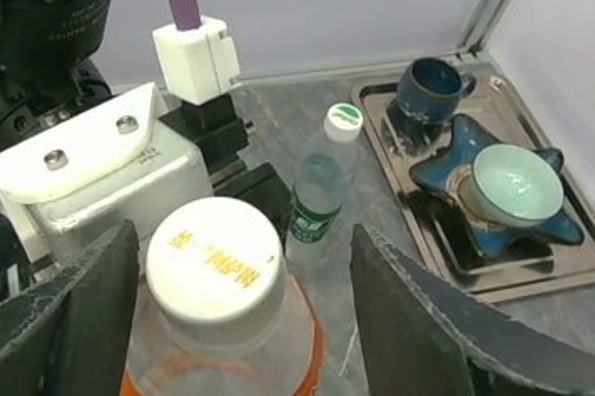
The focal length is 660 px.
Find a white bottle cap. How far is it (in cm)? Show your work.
Pixel: (213, 261)
Endpoints: (188, 205), (253, 350)
Size in the image = √((253 − 188)² + (350 − 205)²) = 159 px
Physical size ≈ 3.5 cm
Depth = focal length × physical size / size in the image = 660 × 3.5 / 159 = 14.5 cm
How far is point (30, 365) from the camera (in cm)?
8.2
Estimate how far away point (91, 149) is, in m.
0.168
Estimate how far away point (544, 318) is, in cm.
75.1
